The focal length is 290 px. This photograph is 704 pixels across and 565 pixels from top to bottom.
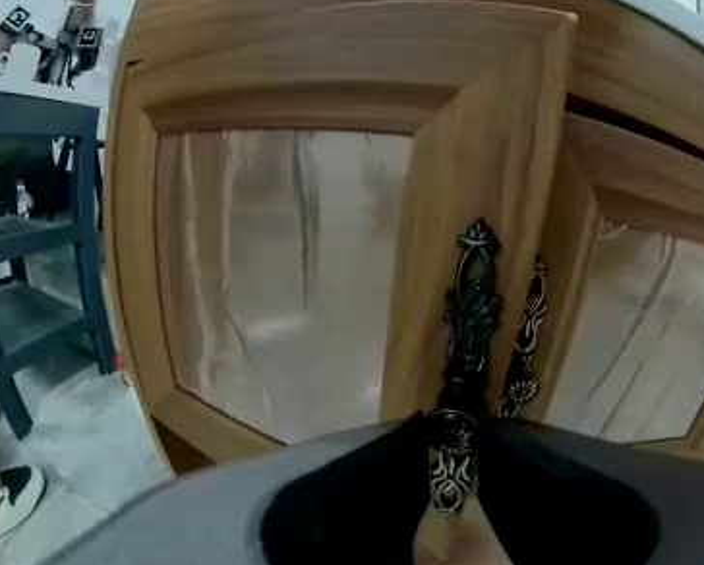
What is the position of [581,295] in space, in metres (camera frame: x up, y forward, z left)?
(-0.009, 0.134, -0.131)

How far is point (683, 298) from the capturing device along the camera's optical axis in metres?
0.114

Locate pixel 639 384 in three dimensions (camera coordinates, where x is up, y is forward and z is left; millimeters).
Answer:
(-81, 140, -203)

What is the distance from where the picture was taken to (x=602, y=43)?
3.56 inches

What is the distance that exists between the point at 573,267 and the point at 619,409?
0.136m

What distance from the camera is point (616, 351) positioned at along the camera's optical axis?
0.139 m

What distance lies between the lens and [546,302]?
0.449ft

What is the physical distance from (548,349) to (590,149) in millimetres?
119

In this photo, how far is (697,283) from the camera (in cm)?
10.8

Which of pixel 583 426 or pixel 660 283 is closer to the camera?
pixel 660 283

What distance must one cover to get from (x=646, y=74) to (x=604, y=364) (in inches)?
7.53

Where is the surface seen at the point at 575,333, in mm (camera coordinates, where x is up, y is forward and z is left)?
(-34, 143, -134)

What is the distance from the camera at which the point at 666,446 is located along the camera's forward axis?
14.4 cm

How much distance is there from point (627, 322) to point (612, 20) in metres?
0.191

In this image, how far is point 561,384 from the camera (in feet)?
0.509

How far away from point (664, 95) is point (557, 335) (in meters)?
0.163

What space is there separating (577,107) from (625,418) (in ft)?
0.766

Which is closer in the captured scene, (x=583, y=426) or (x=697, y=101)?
(x=697, y=101)

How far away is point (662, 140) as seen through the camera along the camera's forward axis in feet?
0.309

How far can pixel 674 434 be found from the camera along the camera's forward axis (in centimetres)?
14.0

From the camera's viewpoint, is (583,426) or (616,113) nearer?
(616,113)
